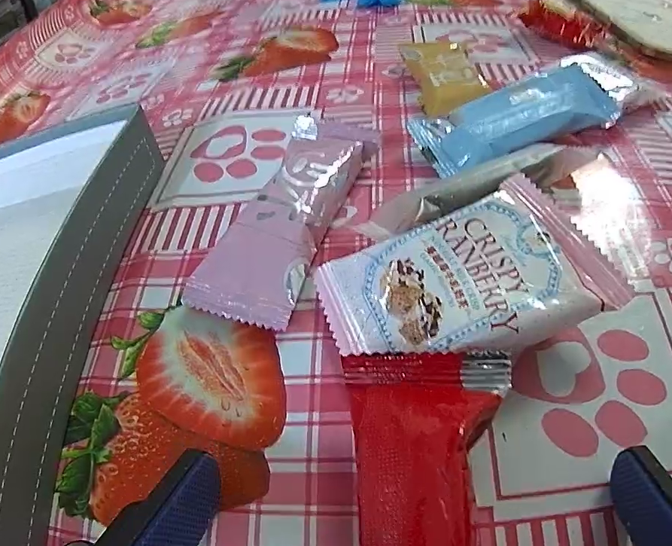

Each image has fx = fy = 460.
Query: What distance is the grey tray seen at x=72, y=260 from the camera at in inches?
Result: Close to 5.4 inches.
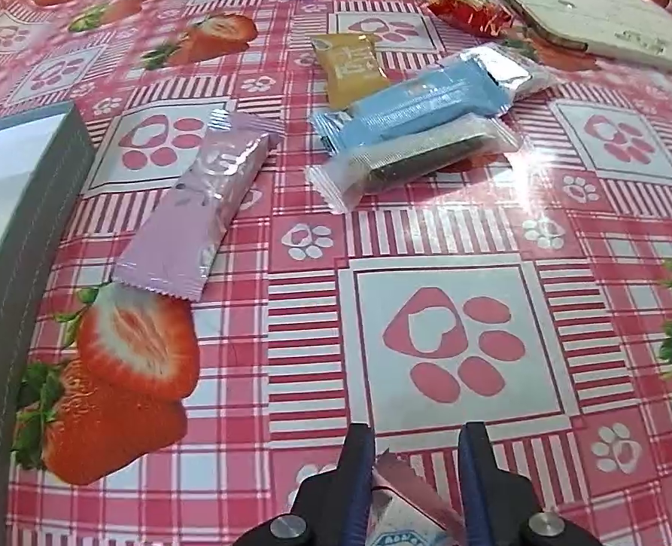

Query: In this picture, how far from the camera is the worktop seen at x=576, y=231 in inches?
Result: Approximately 7.0 inches.
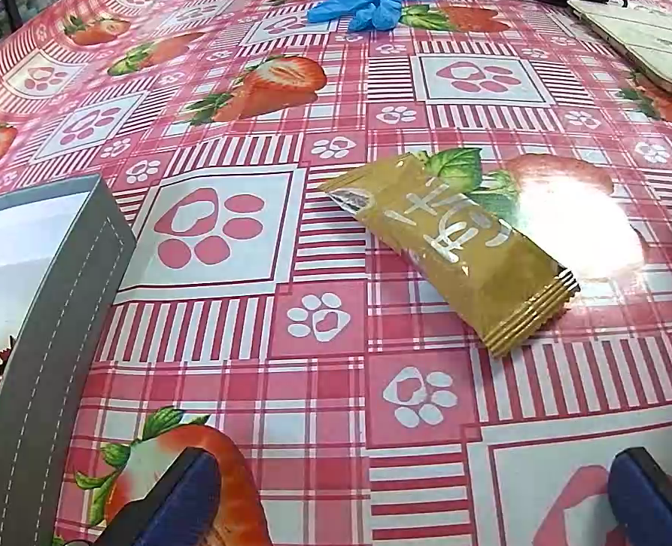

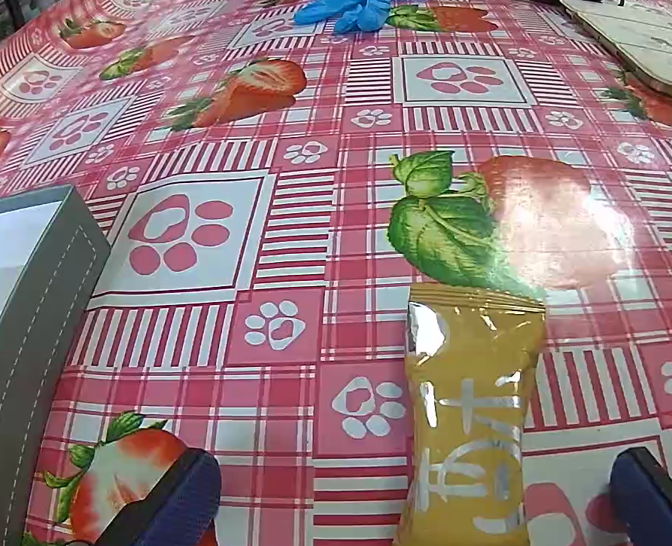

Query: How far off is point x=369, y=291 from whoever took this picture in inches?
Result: Depth: 5.7 inches.
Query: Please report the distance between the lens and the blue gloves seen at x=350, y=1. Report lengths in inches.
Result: Looks like 12.8 inches.
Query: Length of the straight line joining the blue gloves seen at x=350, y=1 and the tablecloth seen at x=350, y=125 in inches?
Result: They're about 7.3 inches apart.
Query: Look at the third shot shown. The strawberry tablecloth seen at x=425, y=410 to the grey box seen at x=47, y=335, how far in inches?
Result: About 4.5 inches.
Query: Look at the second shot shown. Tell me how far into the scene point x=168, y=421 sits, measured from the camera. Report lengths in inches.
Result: The camera is 5.3 inches from point x=168, y=421.
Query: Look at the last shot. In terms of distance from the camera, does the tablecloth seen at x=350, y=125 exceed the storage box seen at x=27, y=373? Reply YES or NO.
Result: YES
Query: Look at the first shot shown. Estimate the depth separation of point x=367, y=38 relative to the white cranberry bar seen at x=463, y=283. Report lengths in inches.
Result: By about 6.5 inches.
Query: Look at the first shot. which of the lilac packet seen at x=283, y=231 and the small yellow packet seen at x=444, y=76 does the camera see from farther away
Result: Farther: the small yellow packet
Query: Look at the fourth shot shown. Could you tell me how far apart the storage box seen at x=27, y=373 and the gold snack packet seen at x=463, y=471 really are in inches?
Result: Looks like 5.2 inches.
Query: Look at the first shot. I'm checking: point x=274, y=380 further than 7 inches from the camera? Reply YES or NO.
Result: NO
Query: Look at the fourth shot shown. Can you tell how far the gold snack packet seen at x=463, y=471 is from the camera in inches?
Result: 3.5 inches or so.
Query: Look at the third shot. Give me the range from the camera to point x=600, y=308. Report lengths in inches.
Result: That's 5.0 inches.
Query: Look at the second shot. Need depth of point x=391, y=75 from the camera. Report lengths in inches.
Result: I'd estimate 9.8 inches.
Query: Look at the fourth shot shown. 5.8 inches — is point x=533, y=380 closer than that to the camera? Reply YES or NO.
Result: YES
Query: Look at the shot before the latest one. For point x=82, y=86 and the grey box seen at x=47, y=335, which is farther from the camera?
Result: Point x=82, y=86 is the farther one.
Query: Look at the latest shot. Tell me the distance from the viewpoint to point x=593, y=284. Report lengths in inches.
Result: 5.3 inches.
